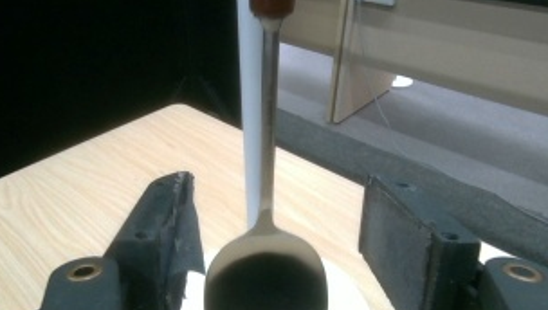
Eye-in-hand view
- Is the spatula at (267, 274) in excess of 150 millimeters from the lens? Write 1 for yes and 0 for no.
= 1
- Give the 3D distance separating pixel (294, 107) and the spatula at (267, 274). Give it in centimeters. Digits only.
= 189.4
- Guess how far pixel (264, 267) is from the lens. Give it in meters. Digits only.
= 0.231
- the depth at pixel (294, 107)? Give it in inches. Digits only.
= 82.5
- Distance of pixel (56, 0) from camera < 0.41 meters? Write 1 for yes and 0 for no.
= 0
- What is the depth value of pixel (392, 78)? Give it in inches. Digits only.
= 89.9
